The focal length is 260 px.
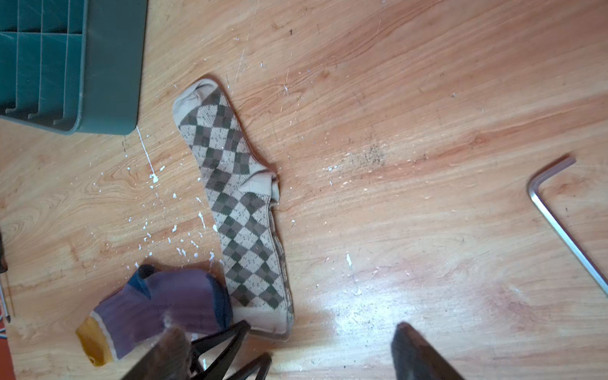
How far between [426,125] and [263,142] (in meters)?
0.176

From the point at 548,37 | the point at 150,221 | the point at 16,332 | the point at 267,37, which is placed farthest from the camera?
the point at 16,332

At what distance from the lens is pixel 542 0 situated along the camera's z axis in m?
0.218

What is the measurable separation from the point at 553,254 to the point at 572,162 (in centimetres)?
7.2

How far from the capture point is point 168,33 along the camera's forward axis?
1.142 feet

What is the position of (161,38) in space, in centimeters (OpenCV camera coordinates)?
(-20.2, -20.0, 35.3)

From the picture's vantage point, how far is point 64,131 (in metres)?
0.304

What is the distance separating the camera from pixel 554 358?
0.228 meters

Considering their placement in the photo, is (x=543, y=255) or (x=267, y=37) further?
(x=267, y=37)

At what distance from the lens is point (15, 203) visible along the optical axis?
50.9 centimetres

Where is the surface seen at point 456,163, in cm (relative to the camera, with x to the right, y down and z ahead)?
(14.0, -2.3, 24.4)

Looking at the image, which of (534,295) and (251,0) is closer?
(534,295)

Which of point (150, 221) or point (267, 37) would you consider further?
point (150, 221)

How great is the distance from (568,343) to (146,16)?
23.05 inches

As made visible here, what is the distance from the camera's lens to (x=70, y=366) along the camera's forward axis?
0.474 meters

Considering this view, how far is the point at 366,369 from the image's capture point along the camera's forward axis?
0.927 ft

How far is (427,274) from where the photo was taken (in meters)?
0.257

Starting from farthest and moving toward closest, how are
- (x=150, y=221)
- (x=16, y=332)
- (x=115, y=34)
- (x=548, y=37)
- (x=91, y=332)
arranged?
(x=16, y=332), (x=91, y=332), (x=150, y=221), (x=115, y=34), (x=548, y=37)

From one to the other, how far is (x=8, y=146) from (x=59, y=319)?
0.349 meters

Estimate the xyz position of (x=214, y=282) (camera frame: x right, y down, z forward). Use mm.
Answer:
(-118, 114, 331)

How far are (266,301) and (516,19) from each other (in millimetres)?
359

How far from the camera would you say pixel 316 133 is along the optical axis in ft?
0.940

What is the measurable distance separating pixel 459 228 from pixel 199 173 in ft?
1.015
